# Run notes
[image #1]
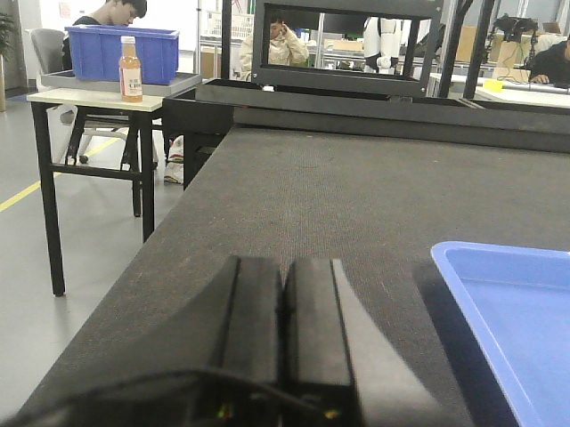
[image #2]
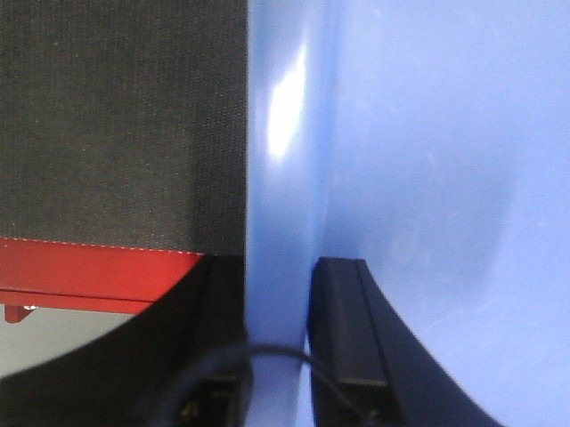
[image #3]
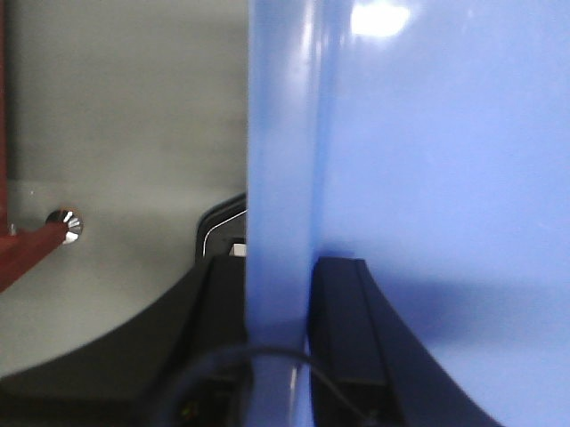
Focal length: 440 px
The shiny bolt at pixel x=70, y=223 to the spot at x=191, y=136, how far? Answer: 13.3 inches
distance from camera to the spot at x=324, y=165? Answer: 4.7 inches
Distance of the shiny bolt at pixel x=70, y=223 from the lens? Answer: 39.4 inches
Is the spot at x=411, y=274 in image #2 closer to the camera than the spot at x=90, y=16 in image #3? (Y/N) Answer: Y
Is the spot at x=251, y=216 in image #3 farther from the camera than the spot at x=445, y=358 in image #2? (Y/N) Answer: N
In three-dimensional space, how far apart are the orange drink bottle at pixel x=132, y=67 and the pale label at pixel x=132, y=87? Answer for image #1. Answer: 2.3 inches
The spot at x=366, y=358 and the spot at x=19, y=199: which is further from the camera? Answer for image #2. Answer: The spot at x=19, y=199
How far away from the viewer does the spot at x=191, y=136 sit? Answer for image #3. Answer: 38.5 inches
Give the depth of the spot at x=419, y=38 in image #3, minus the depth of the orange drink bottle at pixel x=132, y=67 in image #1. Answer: -46.1 inches
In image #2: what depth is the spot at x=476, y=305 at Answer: 5.2 inches
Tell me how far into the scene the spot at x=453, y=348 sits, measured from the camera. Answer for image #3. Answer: 5.3 inches
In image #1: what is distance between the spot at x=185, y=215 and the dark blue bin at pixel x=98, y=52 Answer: 42.0 inches
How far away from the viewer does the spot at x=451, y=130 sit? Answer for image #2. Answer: 4.6 inches
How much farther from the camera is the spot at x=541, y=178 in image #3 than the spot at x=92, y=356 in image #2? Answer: 2.1 inches
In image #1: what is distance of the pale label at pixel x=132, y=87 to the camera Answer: 51.0 inches
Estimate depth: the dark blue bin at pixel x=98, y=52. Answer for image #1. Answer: 54.4 inches
